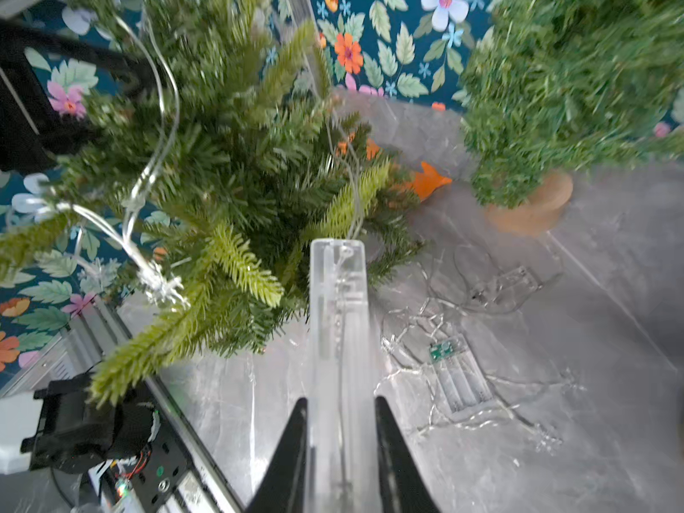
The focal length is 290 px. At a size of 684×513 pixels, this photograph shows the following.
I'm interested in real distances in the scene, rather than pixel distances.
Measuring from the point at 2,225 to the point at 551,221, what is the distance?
0.854 meters

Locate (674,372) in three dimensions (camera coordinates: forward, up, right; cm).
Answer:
(32.4, -11.7, 35.9)

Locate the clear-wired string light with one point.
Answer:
(158, 279)

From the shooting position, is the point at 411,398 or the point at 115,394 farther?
the point at 411,398

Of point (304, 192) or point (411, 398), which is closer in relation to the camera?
point (304, 192)

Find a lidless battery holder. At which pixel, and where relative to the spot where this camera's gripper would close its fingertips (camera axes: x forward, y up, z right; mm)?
(457, 374), offset (274, -90, 147)

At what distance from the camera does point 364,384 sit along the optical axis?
81 millimetres

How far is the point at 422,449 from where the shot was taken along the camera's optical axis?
1.121 ft

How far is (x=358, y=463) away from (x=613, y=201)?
55.0 centimetres

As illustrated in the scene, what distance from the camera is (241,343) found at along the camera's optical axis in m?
0.227

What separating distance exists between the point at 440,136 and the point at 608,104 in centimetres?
37.4

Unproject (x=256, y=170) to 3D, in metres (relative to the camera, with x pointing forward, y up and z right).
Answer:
(0.200, 0.057, -0.061)

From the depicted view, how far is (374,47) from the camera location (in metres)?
0.617

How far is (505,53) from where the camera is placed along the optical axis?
0.245 m

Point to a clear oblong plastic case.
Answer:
[336, 311]

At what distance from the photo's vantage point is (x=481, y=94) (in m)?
0.299

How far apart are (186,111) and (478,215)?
17.38 inches

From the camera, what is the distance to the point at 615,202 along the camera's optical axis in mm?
433

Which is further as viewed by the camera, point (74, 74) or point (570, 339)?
point (74, 74)

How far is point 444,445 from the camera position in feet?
1.114
